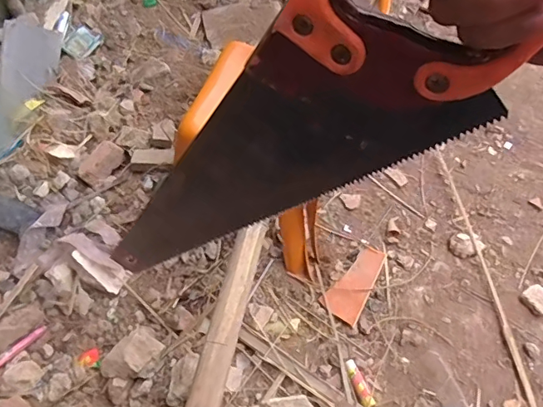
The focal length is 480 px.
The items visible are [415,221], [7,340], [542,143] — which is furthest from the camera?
[542,143]

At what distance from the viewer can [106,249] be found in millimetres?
819

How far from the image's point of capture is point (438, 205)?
0.932m

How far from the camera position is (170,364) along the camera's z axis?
0.746m

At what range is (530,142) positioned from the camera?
1.025 m

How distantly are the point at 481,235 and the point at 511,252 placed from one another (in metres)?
0.059

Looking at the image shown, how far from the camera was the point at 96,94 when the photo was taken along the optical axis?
106.4 centimetres

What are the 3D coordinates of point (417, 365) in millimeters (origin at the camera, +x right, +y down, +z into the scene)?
(233, 258, 765)

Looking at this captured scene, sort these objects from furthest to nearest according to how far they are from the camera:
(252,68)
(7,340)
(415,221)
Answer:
(415,221)
(7,340)
(252,68)

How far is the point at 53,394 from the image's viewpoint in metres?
0.714

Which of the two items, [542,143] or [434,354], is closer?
[434,354]

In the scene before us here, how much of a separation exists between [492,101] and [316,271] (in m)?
0.630

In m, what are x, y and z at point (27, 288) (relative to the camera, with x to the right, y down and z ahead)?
(-0.407, 0.142, 0.806)

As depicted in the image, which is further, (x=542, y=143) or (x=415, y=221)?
(x=542, y=143)

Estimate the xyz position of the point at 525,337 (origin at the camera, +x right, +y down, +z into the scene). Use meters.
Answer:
(0.416, 0.220, 0.782)

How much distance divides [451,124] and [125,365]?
608 millimetres

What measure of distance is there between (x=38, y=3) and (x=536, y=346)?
1.274 m

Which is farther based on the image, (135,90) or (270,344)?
(135,90)

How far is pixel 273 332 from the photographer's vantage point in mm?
790

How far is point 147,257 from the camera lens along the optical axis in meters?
0.510

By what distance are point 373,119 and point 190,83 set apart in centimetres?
86.8

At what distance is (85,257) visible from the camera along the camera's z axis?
79.3cm

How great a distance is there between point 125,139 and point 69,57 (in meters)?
0.301
